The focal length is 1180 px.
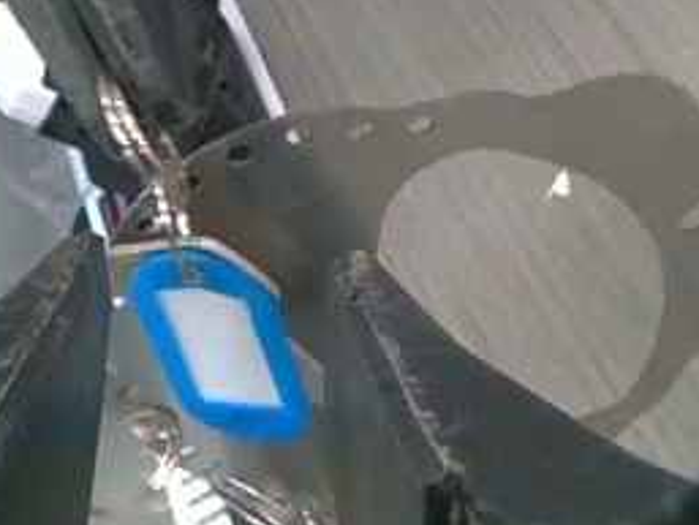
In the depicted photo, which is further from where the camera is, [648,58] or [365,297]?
[648,58]

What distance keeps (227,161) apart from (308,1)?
1.621ft

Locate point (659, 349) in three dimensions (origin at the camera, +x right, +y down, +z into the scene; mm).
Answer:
(124, 34, 497)

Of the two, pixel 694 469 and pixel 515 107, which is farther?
pixel 515 107

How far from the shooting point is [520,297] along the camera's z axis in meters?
0.529

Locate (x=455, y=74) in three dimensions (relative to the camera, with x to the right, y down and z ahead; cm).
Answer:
(5.2, -9.4, 58.6)

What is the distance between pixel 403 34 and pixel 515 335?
176mm

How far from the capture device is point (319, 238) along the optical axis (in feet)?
0.574

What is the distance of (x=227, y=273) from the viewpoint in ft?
0.547

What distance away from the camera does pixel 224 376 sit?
0.567ft

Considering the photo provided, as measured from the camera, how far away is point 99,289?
0.476 ft

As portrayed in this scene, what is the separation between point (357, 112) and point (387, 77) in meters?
0.024

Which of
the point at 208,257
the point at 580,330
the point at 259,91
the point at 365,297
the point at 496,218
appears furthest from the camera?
the point at 259,91

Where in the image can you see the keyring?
(142, 153)

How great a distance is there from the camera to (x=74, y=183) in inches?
26.00

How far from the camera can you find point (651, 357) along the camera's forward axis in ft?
1.632

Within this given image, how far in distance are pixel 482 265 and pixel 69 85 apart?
0.394m

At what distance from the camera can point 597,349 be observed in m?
0.507
